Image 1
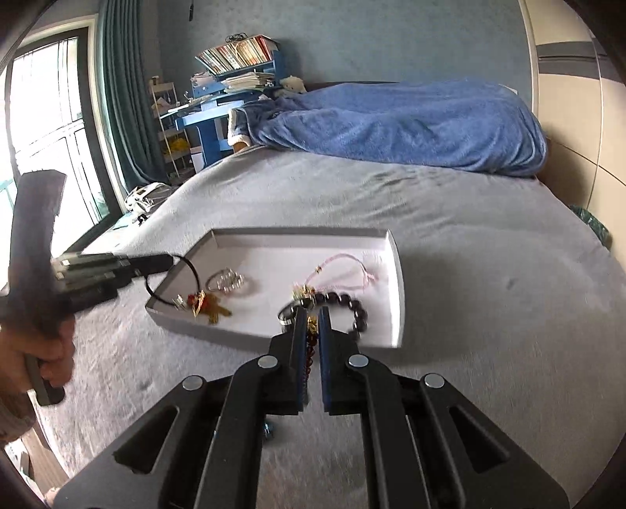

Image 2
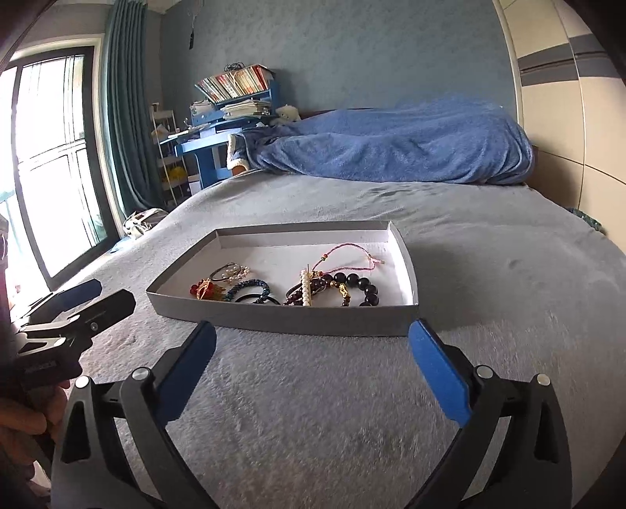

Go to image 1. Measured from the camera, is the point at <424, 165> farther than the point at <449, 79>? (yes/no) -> No
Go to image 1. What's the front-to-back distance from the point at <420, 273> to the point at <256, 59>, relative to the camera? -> Around 91.0 cm
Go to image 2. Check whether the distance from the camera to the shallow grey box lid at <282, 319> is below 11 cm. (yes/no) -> No
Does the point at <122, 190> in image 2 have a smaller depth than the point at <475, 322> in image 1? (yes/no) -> No
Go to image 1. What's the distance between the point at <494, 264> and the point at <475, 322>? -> Around 13.7 cm
